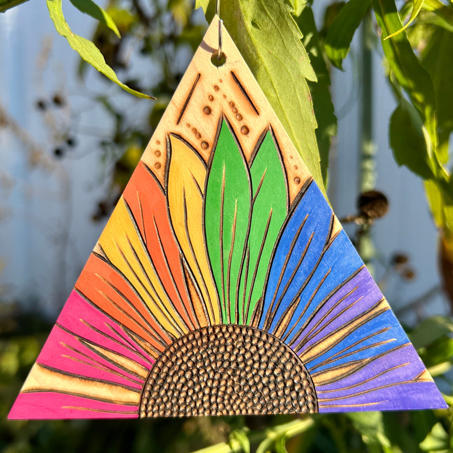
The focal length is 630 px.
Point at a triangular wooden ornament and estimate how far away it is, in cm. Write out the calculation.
Location: (225, 282)
Opposite edges: (212, 22), (234, 413)
Span in the image = √((234 - 212)² + (413 - 22)²) = 392 px
Real span ≈ 9.0 cm
Distance from the camera = focal length × real span / span in the image = 630 × 9.0 / 392 = 14.5 cm
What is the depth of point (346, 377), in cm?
14.6
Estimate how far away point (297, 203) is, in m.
0.14
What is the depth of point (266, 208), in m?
0.14
